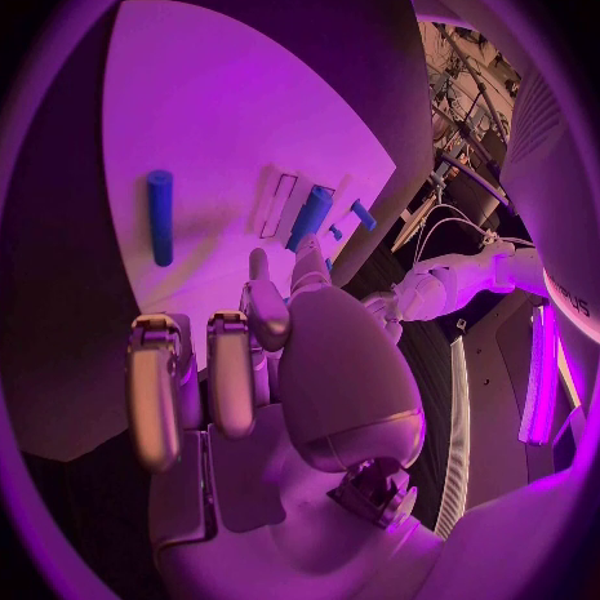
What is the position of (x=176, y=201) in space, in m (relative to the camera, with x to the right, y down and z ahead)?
(-0.077, -0.049, 0.085)

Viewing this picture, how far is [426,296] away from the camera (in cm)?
31.0

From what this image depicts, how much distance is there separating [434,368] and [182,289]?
235.8cm

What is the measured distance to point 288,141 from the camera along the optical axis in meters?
0.111

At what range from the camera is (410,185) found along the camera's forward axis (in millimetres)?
414

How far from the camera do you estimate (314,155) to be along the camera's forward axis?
137 mm

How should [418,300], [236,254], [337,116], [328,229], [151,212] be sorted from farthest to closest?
[418,300] → [328,229] → [236,254] → [337,116] → [151,212]

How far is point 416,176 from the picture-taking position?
0.390 m

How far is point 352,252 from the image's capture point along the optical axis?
48.4 centimetres

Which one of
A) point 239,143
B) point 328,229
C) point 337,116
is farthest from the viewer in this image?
point 328,229

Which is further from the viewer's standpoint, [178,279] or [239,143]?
[178,279]

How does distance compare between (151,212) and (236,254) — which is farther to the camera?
(236,254)

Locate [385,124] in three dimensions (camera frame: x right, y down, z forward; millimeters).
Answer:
(109, -178, 162)

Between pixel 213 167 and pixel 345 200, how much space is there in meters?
0.189

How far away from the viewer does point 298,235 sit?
170 millimetres

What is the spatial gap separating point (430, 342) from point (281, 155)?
2.453 metres

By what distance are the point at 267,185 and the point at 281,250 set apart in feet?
0.312

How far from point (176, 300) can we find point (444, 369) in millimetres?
2771

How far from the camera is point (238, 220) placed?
0.134 meters

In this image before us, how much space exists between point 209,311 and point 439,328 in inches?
124.45

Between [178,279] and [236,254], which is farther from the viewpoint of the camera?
[236,254]

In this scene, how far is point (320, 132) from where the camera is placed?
121 mm

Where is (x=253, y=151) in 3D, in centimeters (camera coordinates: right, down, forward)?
(-3.1, -8.1, 10.0)
